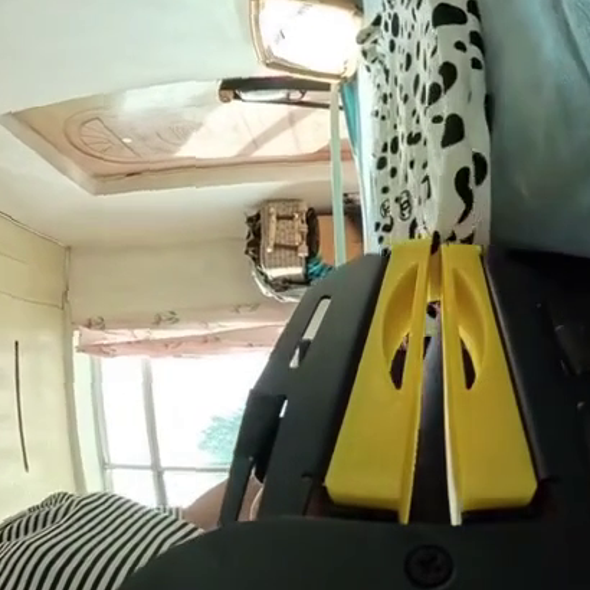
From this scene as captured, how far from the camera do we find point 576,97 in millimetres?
111

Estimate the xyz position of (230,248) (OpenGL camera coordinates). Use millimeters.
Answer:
(-567, 397, -3567)

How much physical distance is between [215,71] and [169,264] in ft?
7.714

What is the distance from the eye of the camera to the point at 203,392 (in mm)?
3734

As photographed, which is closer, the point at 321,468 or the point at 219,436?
the point at 321,468

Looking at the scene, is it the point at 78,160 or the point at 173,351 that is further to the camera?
the point at 173,351

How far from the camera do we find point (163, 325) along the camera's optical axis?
353.7 centimetres

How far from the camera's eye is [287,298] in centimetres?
296.9

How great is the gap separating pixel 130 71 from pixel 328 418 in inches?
72.11

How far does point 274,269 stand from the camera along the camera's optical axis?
8.990 ft

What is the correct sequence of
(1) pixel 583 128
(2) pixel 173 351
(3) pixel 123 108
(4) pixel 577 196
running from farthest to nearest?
(2) pixel 173 351
(3) pixel 123 108
(4) pixel 577 196
(1) pixel 583 128

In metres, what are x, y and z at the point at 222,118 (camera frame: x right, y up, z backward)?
(-0.406, 0.869, -1.961)

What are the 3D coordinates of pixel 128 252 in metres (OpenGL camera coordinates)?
(-1.559, 0.359, -3.698)

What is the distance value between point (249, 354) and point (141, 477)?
68.35 inches

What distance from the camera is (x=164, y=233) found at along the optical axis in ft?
11.370

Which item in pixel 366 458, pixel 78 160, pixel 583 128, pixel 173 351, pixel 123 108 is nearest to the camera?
pixel 366 458

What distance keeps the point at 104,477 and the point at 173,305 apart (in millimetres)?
1994

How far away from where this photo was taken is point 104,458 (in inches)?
152.46

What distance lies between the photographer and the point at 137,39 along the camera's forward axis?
51.44 inches

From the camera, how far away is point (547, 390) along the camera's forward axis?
0.213ft

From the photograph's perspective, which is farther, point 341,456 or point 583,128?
point 583,128

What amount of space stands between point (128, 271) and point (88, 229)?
54.1 centimetres
